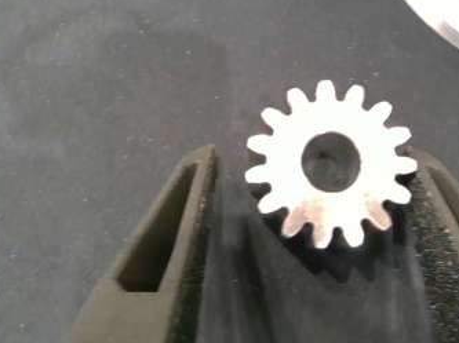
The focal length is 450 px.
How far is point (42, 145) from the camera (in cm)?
13.4
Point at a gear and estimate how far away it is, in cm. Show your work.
Pixel: (332, 132)
Opposite edges: (291, 115), (380, 229)
Apparent size = √((380 - 291)² + (229 - 115)²) = 145 px
True size ≈ 3.5 cm
Depth = focal length · true size / apparent size = 450 · 3.5 / 145 = 10.9 cm
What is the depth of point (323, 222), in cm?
10.5
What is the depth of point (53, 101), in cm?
13.6
